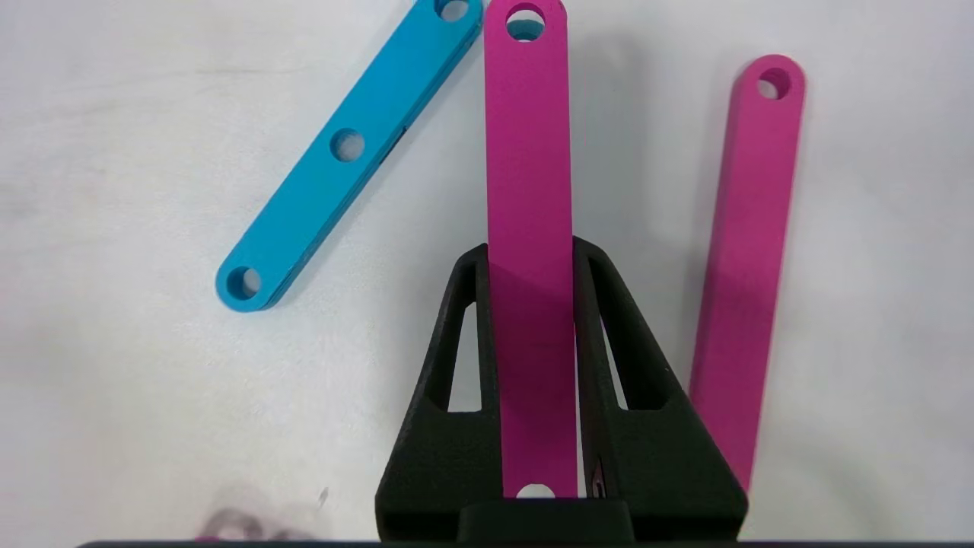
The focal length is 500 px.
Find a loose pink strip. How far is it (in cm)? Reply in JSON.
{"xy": [529, 151], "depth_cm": 11.9}
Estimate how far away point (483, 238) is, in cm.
14.9
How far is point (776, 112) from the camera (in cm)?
13.7
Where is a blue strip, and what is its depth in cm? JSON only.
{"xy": [351, 151], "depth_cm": 14.9}
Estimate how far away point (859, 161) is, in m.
0.143
